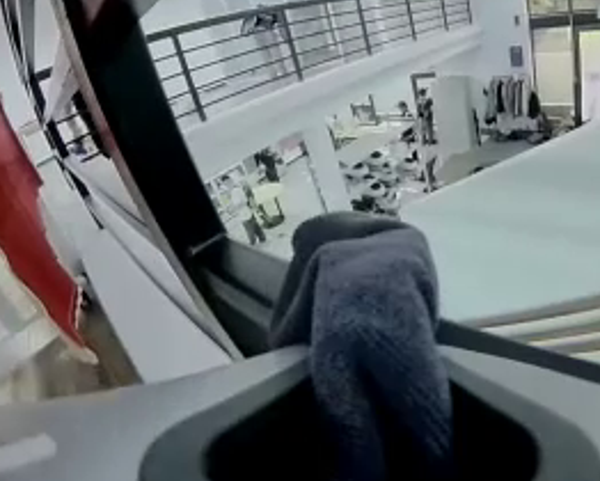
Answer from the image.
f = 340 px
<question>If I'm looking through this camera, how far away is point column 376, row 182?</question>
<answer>4.79 meters</answer>
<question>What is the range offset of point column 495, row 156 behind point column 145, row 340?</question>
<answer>5.62 meters</answer>
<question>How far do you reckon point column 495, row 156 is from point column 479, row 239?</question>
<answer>5.74 meters</answer>
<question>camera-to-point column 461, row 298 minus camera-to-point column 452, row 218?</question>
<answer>0.33 meters</answer>
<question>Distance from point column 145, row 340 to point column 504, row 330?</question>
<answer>2.21 meters</answer>
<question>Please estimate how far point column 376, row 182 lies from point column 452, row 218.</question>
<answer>2.97 meters</answer>
